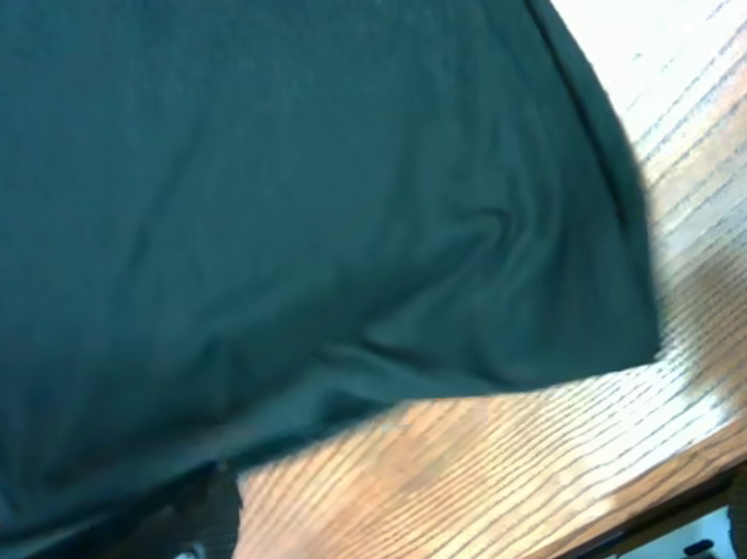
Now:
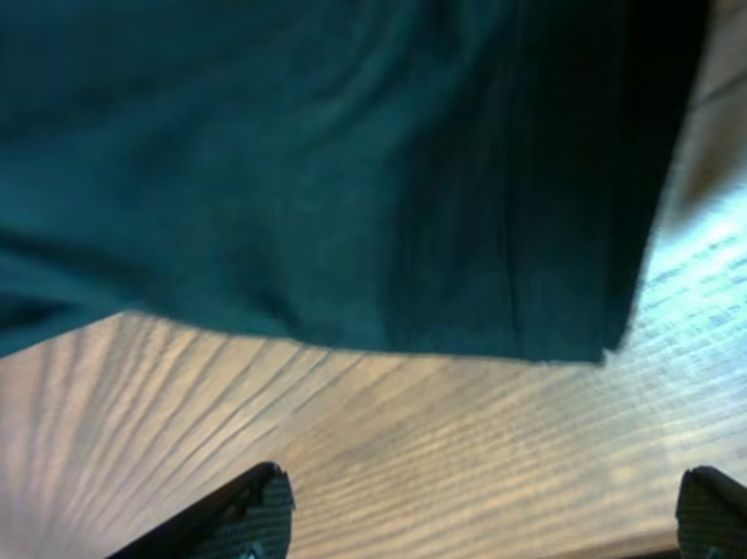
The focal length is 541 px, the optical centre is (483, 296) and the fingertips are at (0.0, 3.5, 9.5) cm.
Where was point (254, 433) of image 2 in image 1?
[352, 476]
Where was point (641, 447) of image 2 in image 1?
[572, 453]
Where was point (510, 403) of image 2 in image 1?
[499, 434]
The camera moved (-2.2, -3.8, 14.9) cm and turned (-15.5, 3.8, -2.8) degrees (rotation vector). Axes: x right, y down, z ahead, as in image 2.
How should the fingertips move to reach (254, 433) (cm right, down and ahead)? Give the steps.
Same point in image 1: (352, 476)
Lens distortion: small
Without the rotation = (352, 476) rotated by (15.5, -3.8, 2.8) degrees = (316, 318)
Parallax in y = 318 - 433 = -115 px
Pixels from centre = 318 - 296 = 22 px
Depth = (focal length * move down - pixels from centre * move ahead) / parallax = (541 * (-3.8) - 22 * 14.9) / (-115) = (-2055.8 - 327.8) / (-115) = -2383.6 / (-115) = 20.7 cm
Right of the camera = (x - centre x) * depth / focal length = (254 - 483) * 20.7 / 541 = -8.8 cm
Down from the camera = (y - centre y) * depth / focal length = (433 - 296) * 20.7 / 541 = 5.2 cm
From the fingertips = (right, down, depth) - fingertips = (-8.8, 5.2, 20.7) - (0.0, 3.5, 9.5) = (-8.8, 1.7, 11.2) cm
Between the fingers? no
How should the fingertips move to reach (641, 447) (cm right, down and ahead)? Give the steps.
Same point in image 1: (572, 453)
Lens distortion: small
Without the rotation = (572, 453) rotated by (15.5, -3.8, 2.8) degrees = (529, 305)
Parallax in y = 305 - 447 = -142 px
Pixels from centre = 305 - 296 = 9 px
Depth = (focal length * move down - pixels from centre * move ahead) / parallax = (541 * (-3.8) - 9 * 14.9) / (-142) = (-2055.8 - 134.1) / (-142) = -2189.9 / (-142) = 15.4 cm
Right of the camera = (x - centre x) * depth / focal length = (641 - 483) * 15.4 / 541 = 4.5 cm
Down from the camera = (y - centre y) * depth / focal length = (447 - 296) * 15.4 / 541 = 4.3 cm
From the fingertips = (right, down, depth) - fingertips = (4.5, 4.3, 15.4) - (0.0, 3.5, 9.5) = (4.5, 0.8, 5.9) cm
Between the fingers? no
